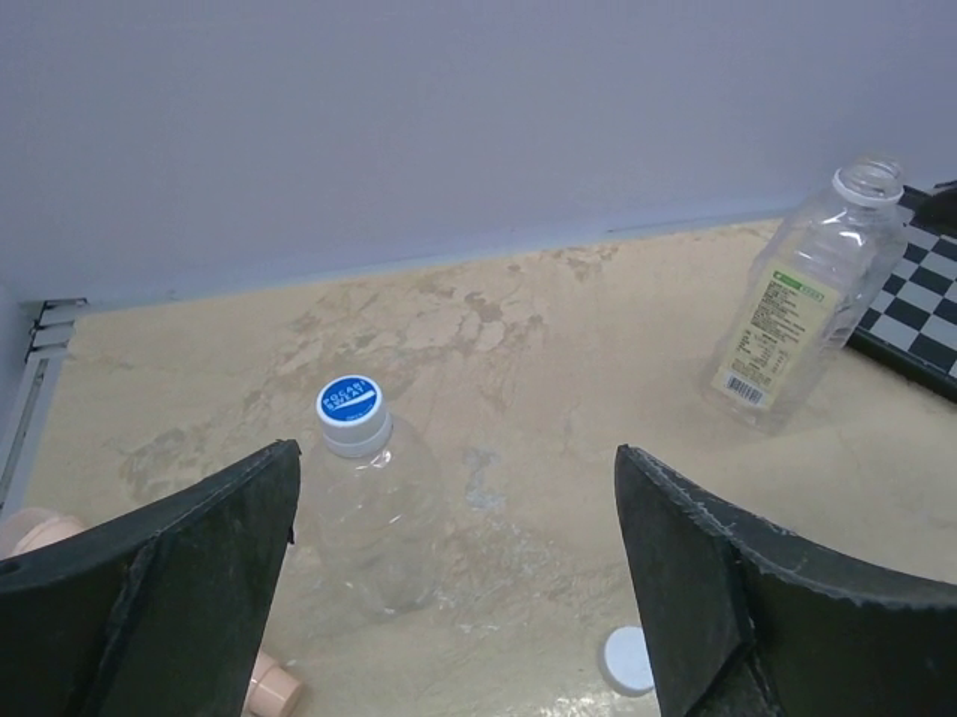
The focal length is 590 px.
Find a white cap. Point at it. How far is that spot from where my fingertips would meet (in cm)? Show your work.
Where the fingertips would meet: at (455, 459), depth ≈ 14.8 cm
White cap: at (350, 404), depth ≈ 25.5 cm
Forward = object depth - fingertip depth = 25.5 - 14.8 = 10.7 cm
Right of the fingertips ≈ -5.2 cm
Down from the fingertips ≈ -0.7 cm
Straight-line distance = √(forward² + right² + down²) = √(10.7² + (-5.2)² + (-0.7)²) = 11.9 cm
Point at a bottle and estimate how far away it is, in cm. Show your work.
Position in the image: (826, 265)
Opposite edges: (759, 253), (861, 319)
Size in the image = √((861 - 759)² + (319 - 253)²) = 121 px
Real size ≈ 8.2 cm
Distance from the camera = focal length × real size / size in the image = 590 × 8.2 / 121 = 40.0 cm
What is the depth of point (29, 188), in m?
0.51
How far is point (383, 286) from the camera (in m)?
0.61
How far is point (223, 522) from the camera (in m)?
0.10
